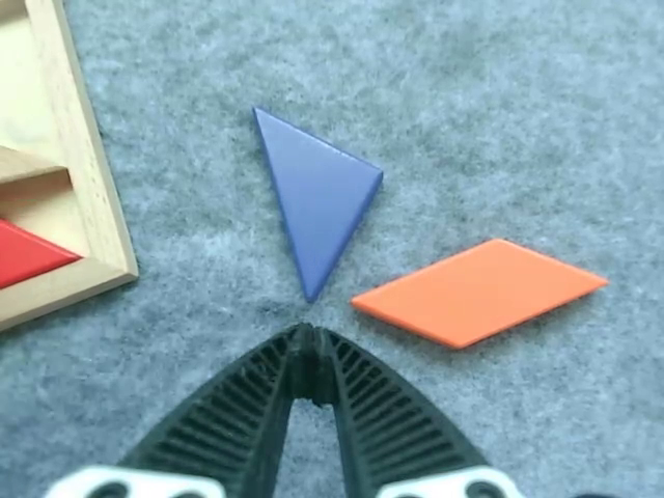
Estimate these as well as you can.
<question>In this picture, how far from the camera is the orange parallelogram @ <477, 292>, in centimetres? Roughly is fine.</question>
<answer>About 13 cm</answer>
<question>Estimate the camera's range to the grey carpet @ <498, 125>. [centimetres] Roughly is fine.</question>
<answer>About 15 cm</answer>
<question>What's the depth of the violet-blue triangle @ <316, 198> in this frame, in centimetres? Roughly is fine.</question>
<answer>About 14 cm</answer>
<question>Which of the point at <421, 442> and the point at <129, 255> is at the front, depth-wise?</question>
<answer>The point at <421, 442></answer>
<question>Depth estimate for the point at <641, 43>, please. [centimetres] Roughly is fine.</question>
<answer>About 16 cm</answer>
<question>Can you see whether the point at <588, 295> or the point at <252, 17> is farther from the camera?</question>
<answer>The point at <252, 17></answer>
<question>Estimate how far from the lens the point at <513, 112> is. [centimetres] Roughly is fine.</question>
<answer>About 16 cm</answer>
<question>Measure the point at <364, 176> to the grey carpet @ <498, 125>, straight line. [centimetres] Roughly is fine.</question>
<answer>About 5 cm</answer>
